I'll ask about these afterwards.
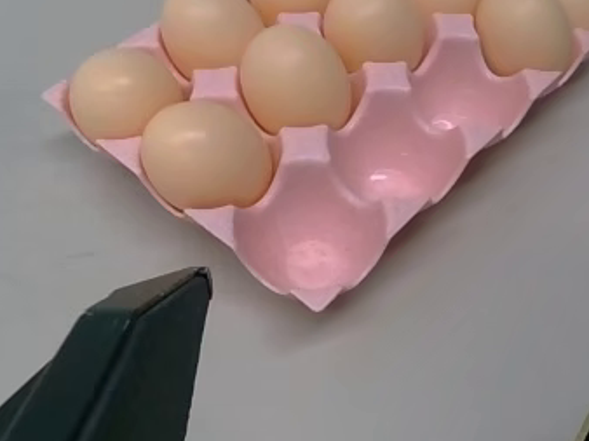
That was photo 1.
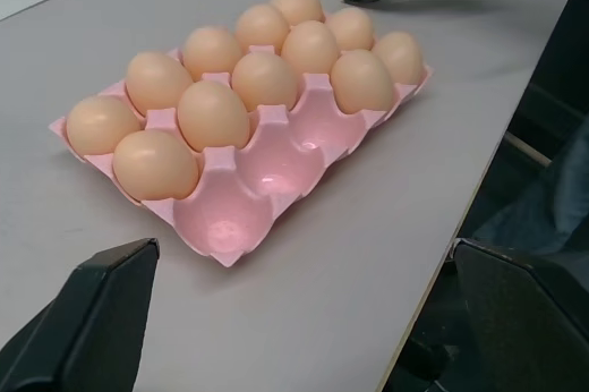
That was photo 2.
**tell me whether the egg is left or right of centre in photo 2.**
left

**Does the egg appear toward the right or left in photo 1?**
left

